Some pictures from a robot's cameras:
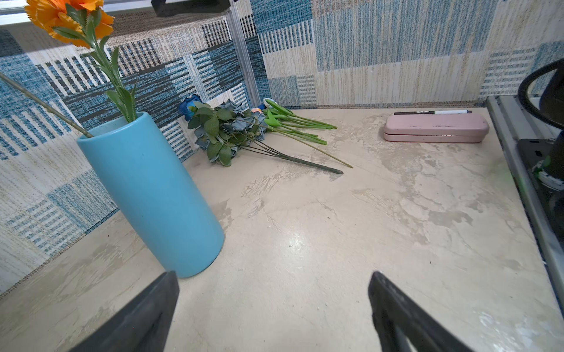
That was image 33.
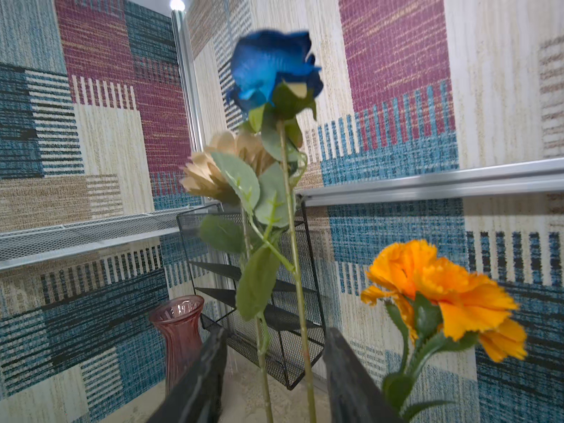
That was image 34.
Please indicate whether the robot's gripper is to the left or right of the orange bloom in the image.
left
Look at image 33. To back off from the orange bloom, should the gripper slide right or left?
right
